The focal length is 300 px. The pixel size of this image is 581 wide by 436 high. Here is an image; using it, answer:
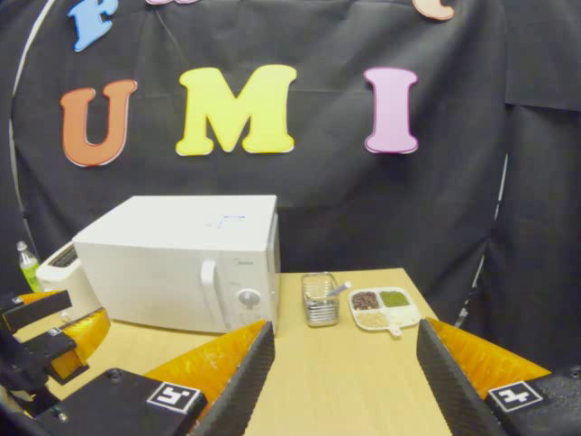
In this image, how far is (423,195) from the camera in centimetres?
85.5

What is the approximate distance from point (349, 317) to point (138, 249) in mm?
480

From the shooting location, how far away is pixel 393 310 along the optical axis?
0.610 m

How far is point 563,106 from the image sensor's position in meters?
0.471

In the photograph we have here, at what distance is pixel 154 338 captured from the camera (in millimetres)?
549

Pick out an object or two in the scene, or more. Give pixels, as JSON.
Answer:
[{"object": "wire basket", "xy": [321, 299]}]

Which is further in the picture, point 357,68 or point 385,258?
point 385,258

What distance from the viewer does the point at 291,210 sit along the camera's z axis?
2.866 feet

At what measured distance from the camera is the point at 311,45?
28.05 inches

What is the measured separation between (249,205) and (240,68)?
1.544 ft

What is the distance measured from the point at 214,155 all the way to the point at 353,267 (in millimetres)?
607

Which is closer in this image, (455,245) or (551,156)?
(551,156)

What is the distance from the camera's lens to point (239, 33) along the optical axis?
692 mm

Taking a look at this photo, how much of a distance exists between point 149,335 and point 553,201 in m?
1.151

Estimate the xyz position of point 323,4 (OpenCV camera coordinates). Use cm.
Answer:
(6.6, -74.9, 65.2)

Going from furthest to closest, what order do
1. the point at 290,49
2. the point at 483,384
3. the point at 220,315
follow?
the point at 290,49 → the point at 220,315 → the point at 483,384

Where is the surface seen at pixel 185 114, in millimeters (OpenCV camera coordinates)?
(-326, -344, 774)

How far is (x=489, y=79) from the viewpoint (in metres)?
0.692
